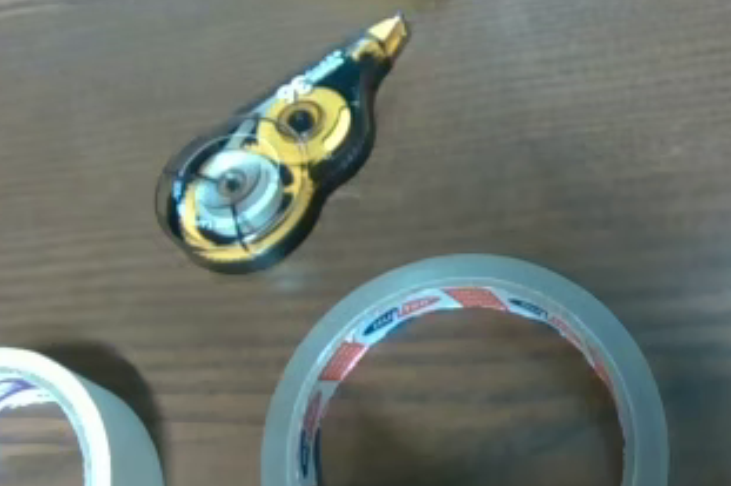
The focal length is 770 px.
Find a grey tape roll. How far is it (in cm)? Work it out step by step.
Position in the image: (506, 285)
Edges: (262, 460), (666, 460)
Apparent span = 666 - 262 = 404 px
Physical span ≈ 9.3 cm
Depth = focal length * physical span / apparent span = 770 * 9.3 / 404 = 17.7 cm
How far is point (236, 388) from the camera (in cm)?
20.7
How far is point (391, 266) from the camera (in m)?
0.214
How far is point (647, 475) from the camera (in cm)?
16.1
